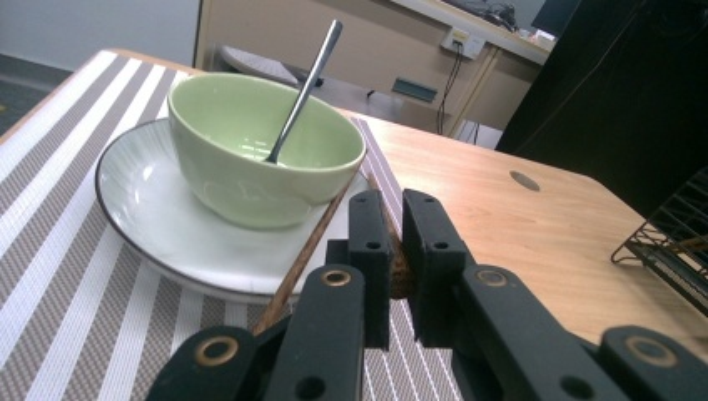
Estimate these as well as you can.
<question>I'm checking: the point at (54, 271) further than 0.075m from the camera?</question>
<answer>Yep</answer>
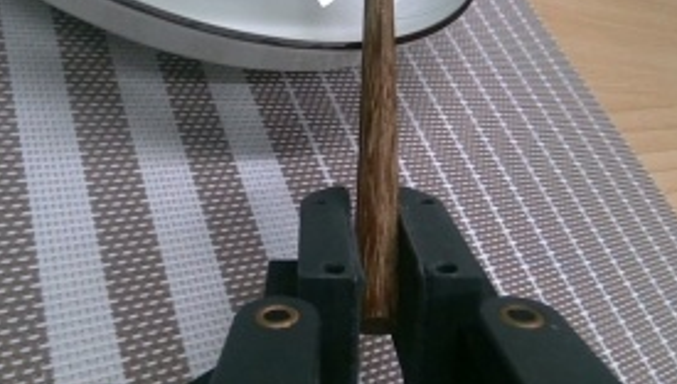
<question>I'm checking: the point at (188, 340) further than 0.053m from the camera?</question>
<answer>Yep</answer>
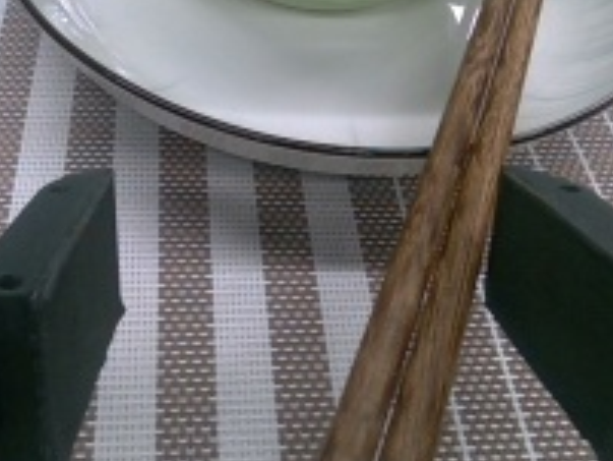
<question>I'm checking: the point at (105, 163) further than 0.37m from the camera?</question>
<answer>Nope</answer>
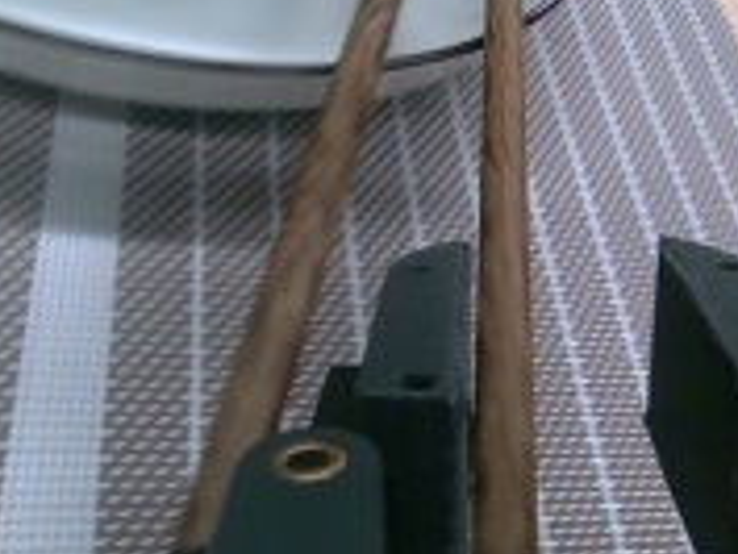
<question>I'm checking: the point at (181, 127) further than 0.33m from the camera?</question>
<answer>Nope</answer>
